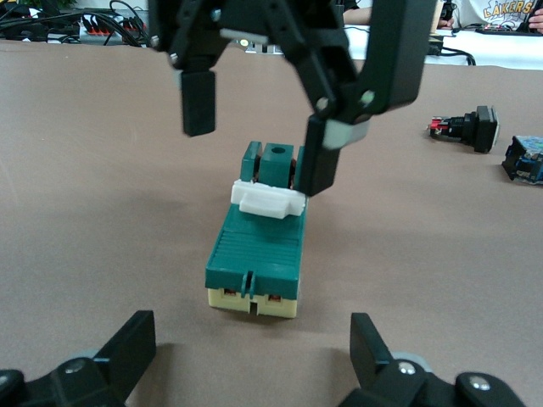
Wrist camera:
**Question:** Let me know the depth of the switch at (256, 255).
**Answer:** Somewhere near 157 mm.

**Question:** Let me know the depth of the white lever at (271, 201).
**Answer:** Somewhere near 164 mm.

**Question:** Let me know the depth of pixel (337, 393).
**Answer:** Somewhere near 135 mm.

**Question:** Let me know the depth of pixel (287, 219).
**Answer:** Somewhere near 179 mm.

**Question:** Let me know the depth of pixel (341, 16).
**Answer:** Somewhere near 159 mm.

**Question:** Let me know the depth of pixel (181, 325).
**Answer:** Somewhere near 158 mm.

